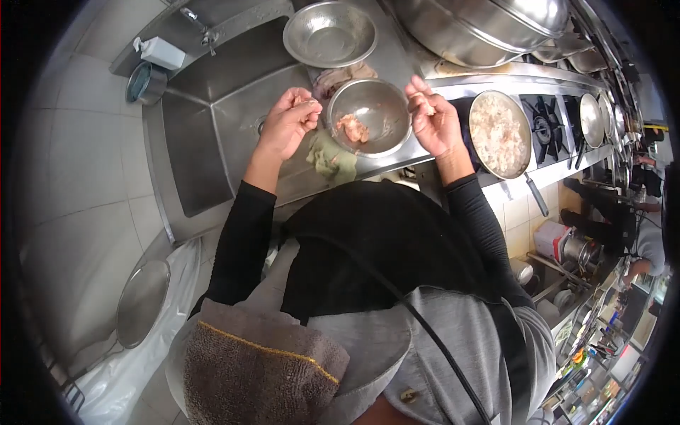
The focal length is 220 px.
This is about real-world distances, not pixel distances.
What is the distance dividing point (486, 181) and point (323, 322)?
67.1 cm

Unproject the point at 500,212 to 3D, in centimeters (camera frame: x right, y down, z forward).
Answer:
(117.6, -3.3, 137.0)

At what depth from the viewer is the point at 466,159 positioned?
0.34 metres

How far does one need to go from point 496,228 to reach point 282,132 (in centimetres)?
40.5

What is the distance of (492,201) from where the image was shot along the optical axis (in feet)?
4.60

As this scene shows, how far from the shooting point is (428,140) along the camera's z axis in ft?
1.12

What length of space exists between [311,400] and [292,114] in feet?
1.20

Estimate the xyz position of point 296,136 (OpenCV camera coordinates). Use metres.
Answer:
(-0.090, -0.142, 0.362)

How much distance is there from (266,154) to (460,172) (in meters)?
0.33

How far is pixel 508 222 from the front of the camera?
1.37m

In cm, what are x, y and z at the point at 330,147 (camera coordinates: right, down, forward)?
(-3.7, -15.1, 46.3)

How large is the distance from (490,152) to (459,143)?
1.048 ft

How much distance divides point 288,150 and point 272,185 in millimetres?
67

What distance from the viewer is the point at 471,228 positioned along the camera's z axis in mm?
311

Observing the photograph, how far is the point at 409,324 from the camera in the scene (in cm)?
16.5

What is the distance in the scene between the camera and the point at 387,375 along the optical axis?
0.13 m

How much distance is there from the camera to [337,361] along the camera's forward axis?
128 mm

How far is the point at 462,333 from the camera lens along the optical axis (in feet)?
0.50
